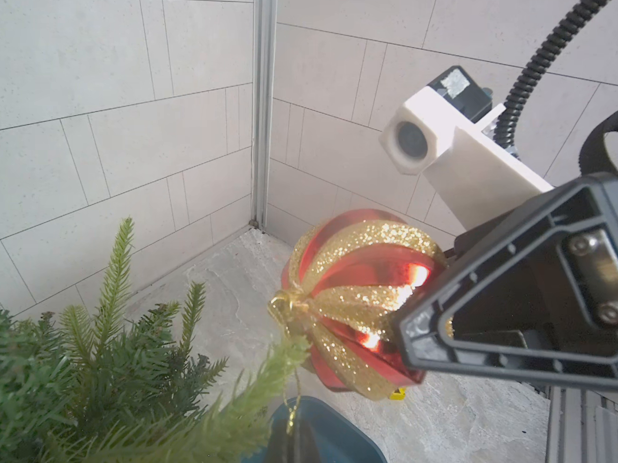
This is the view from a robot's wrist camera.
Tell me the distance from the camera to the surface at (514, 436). ~487mm
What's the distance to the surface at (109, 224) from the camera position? ~524mm
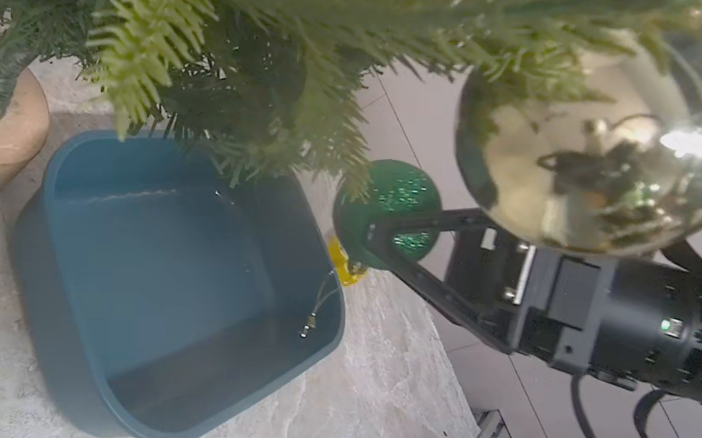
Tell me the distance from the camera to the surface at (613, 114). ~123mm
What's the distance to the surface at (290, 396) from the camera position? ~429mm
